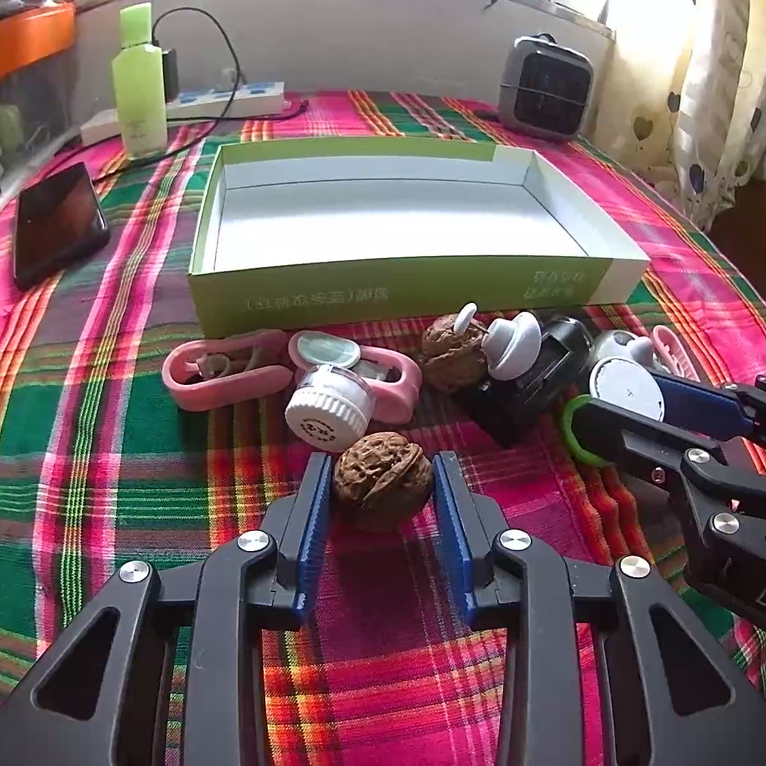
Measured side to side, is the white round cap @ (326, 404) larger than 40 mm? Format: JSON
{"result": false}
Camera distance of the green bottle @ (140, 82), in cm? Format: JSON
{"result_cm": 23.9}
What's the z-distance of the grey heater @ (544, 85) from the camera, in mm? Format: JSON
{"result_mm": 371}
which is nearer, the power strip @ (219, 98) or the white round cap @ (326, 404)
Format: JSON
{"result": "white round cap"}
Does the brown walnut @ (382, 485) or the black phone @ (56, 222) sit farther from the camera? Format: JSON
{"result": "black phone"}
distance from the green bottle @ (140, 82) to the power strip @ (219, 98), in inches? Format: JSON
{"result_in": 4.9}
